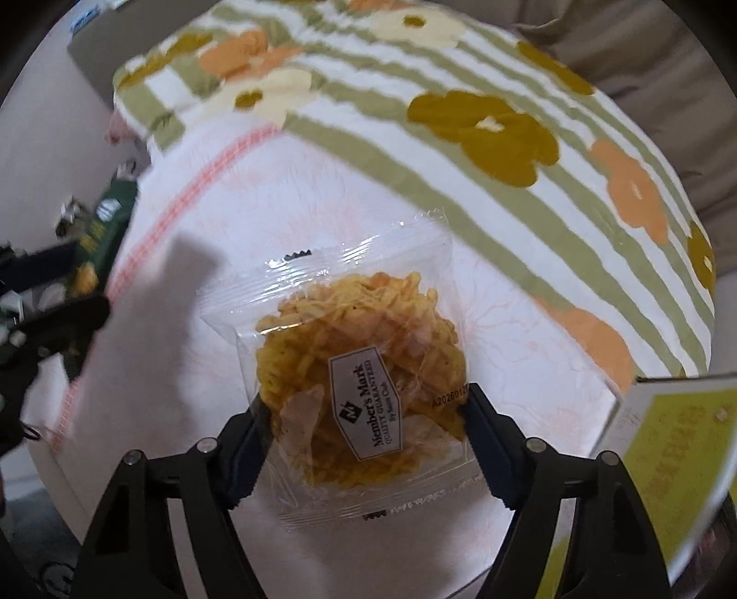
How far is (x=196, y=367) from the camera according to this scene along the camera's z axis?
0.435 ft

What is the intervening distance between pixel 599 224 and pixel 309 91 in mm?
557

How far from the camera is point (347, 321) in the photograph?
92 mm

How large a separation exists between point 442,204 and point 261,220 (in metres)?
0.26

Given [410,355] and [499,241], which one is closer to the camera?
[410,355]

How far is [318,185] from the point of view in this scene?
0.524 feet

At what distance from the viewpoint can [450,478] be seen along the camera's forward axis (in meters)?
0.11

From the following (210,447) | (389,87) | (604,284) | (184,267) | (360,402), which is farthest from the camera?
(389,87)

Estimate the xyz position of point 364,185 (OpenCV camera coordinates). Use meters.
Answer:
(-0.003, -0.079, 0.161)

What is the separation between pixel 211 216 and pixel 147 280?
2.45 inches

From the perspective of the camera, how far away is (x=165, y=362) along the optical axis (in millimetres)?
134

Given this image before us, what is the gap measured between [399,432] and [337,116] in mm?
448

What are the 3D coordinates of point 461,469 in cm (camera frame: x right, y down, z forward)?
(4.2, 7.1, 11.1)

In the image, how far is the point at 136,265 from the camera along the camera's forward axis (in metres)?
0.15

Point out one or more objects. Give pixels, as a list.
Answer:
- yellow-green printed cardboard box [682,452]

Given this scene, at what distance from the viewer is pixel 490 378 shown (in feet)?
0.47

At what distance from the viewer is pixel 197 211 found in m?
0.15

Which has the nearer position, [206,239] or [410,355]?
[410,355]
